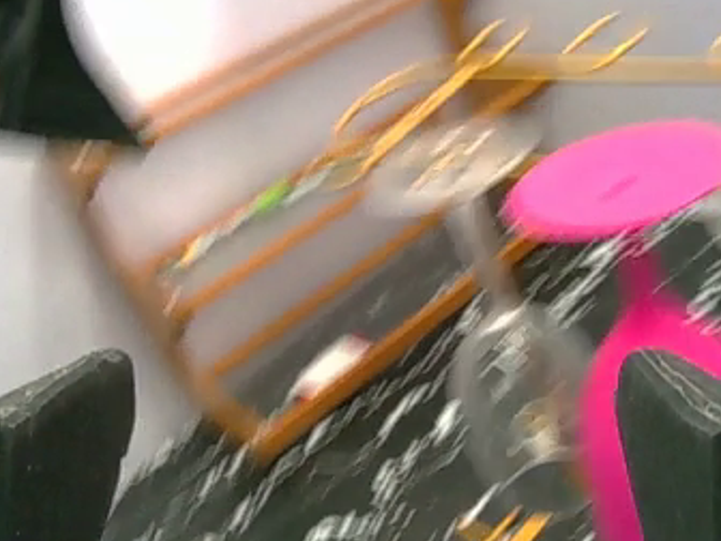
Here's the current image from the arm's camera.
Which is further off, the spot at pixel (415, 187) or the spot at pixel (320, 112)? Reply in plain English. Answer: That would be the spot at pixel (320, 112).
